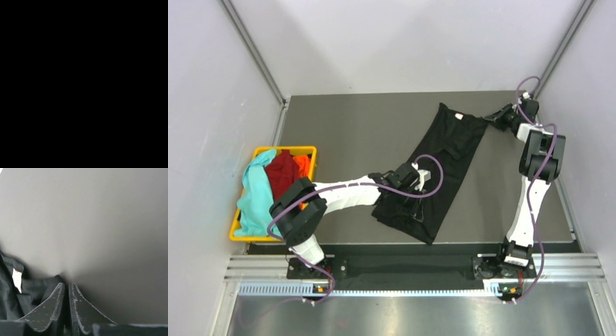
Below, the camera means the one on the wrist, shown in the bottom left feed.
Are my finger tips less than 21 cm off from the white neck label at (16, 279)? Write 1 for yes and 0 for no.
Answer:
1
